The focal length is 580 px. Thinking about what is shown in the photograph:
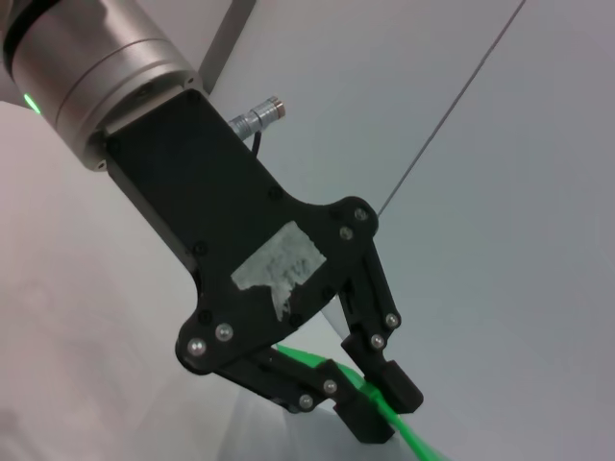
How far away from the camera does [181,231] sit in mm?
127

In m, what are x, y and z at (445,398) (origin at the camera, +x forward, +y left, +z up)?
(0.539, -0.121, -0.153)

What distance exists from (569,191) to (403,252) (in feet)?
0.556

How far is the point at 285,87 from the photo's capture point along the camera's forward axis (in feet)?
2.420

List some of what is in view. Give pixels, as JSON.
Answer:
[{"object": "green strip", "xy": [408, 440]}]

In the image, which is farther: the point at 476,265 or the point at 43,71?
the point at 476,265

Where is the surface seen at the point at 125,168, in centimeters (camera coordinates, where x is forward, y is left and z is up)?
(12.8, 4.1, 1.4)

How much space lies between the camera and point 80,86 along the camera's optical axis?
12.4 centimetres

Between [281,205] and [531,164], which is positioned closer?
[281,205]

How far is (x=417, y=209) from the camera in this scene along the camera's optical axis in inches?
22.57

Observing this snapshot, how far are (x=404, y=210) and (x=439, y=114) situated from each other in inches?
3.91

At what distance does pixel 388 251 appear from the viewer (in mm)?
595

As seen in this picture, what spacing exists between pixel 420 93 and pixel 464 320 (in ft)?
0.746

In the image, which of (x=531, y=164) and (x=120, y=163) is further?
(x=531, y=164)

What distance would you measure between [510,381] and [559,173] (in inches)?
7.00

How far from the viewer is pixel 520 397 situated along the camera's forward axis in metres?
0.486

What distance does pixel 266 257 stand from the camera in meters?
0.128

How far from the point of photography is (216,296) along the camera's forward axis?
0.405 ft
